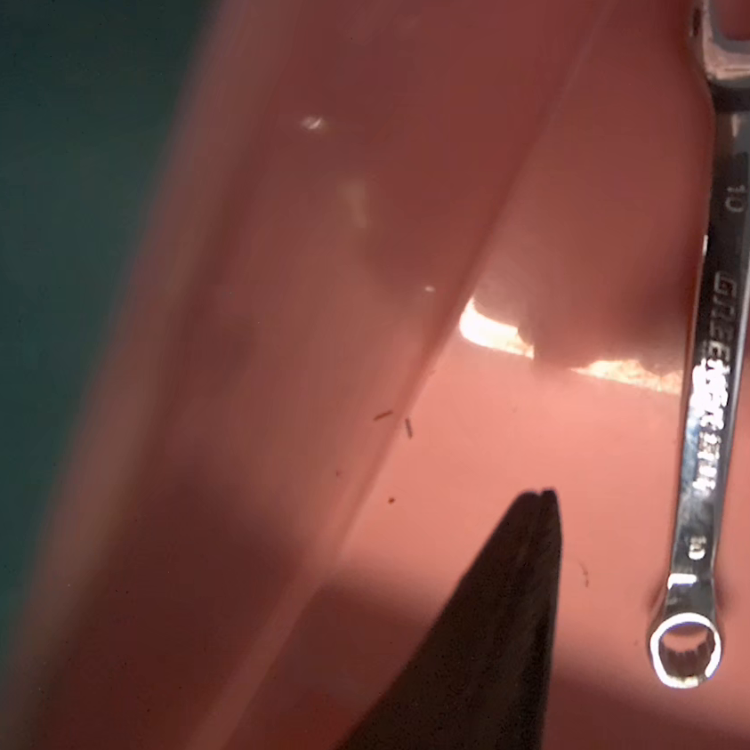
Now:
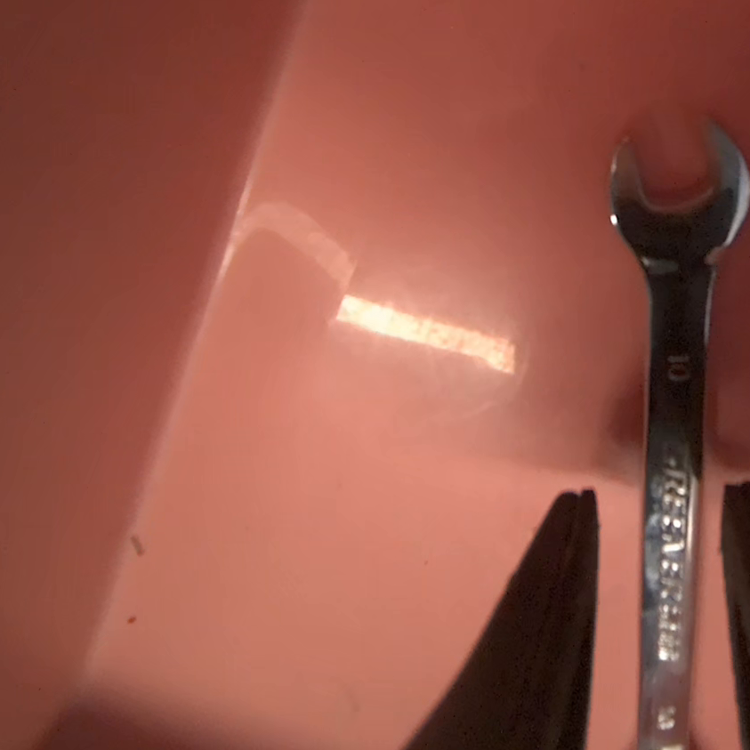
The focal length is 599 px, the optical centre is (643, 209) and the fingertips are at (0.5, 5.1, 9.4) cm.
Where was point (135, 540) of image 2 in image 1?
[408, 423]
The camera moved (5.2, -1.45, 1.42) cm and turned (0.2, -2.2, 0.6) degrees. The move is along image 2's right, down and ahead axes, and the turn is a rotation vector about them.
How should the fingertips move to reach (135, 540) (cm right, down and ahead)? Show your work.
In image 1: (408, 423)
Lens distortion: small
Without the rotation = (408, 423) rotated by (-0.2, 2.2, -0.6) degrees = (436, 425)
Disparity in x = 436 - 135 = 301 px
Pixels from centre = 436 - 643 = -207 px
Depth = (focal length · move right - pixels from centre · move ahead) / disparity = (599 · 5.2 - (-207) · 1.42) / 301 = (3114.8 - (-293.94)) / 301 = 3408.74 / 301 = 11.3 cm
Right of the camera ≈ -9.6 cm
Down from the camera ≈ 5.8 cm
Offset = (right, down, depth) - fingertips = (-9.6, 5.8, 11.3) - (0.5, 5.1, 9.4) = (-10.1, 0.7, 1.9) cm
If I closed now, would that point be between the fingertips? no
